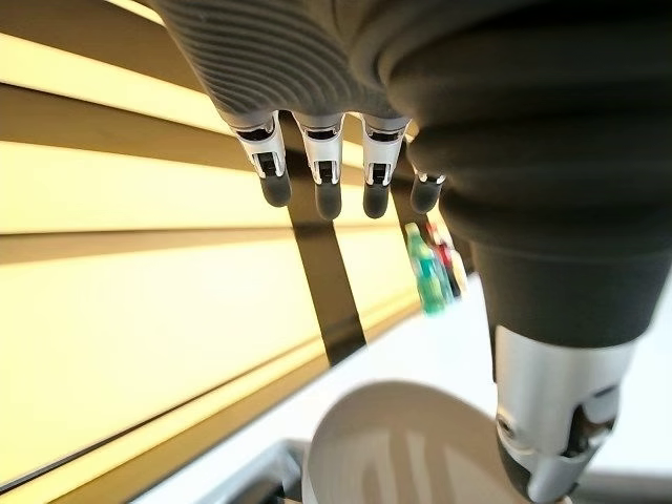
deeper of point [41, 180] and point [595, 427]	point [41, 180]
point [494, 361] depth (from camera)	98 mm
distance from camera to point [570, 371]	76 mm
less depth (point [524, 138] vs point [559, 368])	point [524, 138]
